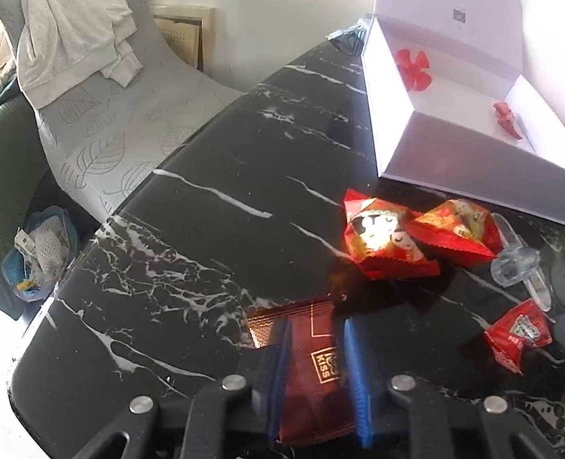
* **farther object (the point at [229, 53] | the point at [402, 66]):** the point at [229, 53]
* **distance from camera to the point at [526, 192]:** 19.0cm
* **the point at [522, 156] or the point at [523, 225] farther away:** the point at [523, 225]
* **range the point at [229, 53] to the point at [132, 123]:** 35.3cm
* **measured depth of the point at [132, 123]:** 62.2cm
